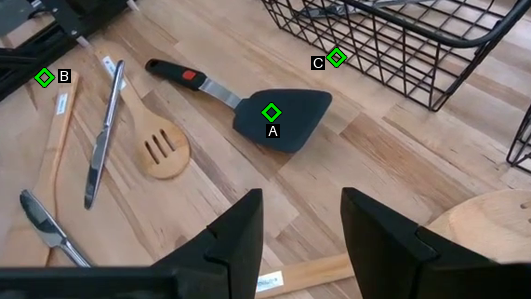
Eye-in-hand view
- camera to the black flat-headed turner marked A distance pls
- 0.334 metres
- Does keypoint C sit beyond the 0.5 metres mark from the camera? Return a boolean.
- false
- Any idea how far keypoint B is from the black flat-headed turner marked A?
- 0.426 metres
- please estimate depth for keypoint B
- 0.518 metres
